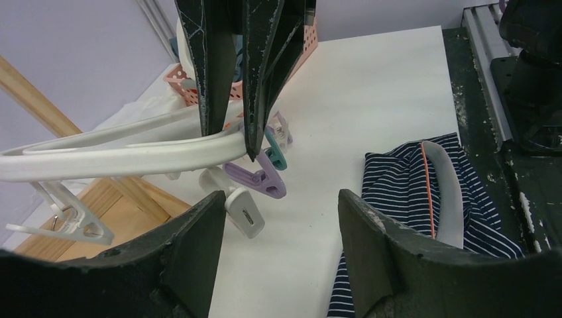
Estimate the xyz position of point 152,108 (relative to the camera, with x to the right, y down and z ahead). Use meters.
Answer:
(-0.274, -0.105, 0.586)

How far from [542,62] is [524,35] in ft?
0.16

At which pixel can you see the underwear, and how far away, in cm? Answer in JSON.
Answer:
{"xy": [411, 193], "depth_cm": 31.6}

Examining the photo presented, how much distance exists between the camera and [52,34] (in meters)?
0.56

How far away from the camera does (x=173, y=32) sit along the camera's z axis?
0.80m

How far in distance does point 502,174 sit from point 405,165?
4.49 inches

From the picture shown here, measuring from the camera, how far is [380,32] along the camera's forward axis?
0.66 meters

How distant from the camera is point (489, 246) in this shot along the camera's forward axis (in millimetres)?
251

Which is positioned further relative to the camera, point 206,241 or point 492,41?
point 492,41

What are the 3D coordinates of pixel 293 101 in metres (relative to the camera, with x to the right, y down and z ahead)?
(0.015, -0.109, 0.533)

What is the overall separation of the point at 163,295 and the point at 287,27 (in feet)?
0.45

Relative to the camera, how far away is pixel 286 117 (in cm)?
50.5

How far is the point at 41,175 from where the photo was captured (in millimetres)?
132

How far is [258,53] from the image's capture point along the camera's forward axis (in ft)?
0.43

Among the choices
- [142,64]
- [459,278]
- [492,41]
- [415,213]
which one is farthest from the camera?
[142,64]

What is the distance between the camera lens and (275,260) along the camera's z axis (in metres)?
0.33

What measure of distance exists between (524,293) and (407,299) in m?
0.03

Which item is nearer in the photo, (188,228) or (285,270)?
(188,228)
